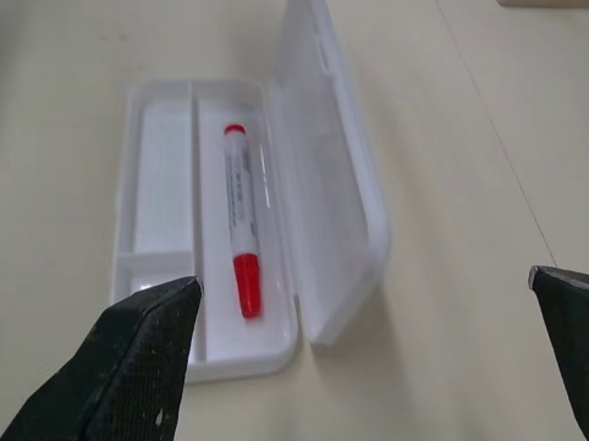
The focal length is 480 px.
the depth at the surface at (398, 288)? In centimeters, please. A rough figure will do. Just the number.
27
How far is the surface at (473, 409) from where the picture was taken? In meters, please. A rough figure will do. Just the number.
0.24
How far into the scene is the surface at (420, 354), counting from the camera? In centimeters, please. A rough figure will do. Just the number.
25
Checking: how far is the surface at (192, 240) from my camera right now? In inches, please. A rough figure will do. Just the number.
11
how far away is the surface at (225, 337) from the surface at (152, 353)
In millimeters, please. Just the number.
176
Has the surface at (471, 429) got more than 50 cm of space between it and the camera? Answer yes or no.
No
